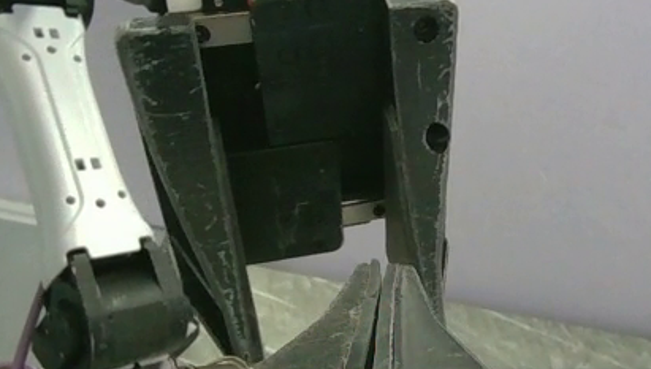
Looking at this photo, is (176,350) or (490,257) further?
(490,257)

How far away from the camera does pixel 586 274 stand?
2.703 ft

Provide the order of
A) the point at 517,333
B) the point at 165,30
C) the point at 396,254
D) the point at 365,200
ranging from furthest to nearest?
1. the point at 517,333
2. the point at 365,200
3. the point at 396,254
4. the point at 165,30

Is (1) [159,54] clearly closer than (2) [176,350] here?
Yes

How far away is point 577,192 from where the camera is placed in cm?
77.4

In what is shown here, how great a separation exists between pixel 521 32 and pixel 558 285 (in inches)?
12.91

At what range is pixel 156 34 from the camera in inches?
7.58

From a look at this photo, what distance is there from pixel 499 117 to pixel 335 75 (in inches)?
21.72

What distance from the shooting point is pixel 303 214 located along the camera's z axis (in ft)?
0.78

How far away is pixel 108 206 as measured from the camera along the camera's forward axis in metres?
0.48

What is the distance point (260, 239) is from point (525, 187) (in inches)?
23.15

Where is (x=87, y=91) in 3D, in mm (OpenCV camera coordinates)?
(-164, -65, 507)

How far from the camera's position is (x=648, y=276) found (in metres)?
0.83

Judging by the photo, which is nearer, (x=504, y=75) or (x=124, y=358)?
(x=124, y=358)

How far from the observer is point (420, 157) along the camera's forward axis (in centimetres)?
20.6

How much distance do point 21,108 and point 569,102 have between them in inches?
20.74

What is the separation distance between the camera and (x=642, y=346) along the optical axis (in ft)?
2.69

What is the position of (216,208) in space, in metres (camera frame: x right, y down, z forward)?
(-0.030, 0.007, 0.201)

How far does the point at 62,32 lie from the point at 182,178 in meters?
0.36

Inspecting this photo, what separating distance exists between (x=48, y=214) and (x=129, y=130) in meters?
0.27

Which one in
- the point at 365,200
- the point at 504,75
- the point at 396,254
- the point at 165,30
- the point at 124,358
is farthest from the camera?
the point at 504,75

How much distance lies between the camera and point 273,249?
242 millimetres

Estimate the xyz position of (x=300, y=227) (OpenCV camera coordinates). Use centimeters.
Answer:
(-0.8, 1.5, 24.0)
